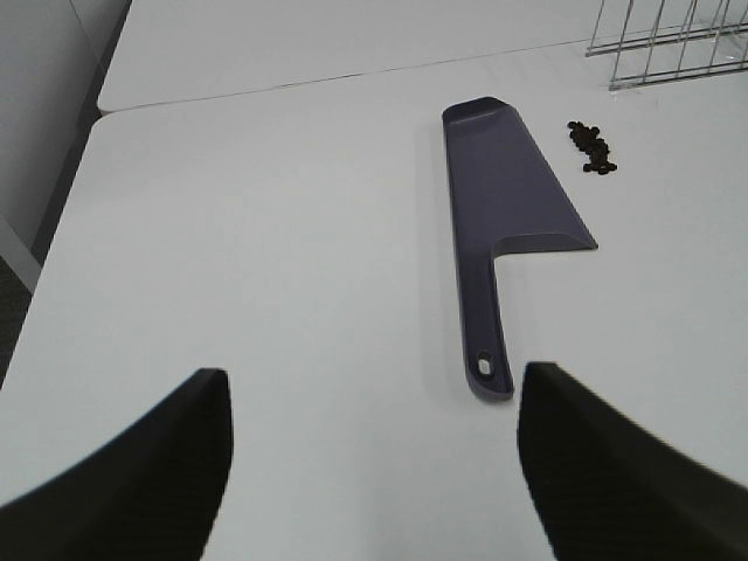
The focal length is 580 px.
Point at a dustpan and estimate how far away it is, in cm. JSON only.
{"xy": [503, 199], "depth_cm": 49.6}
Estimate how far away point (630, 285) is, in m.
0.431
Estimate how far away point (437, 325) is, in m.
0.423
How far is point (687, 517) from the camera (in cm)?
6.7
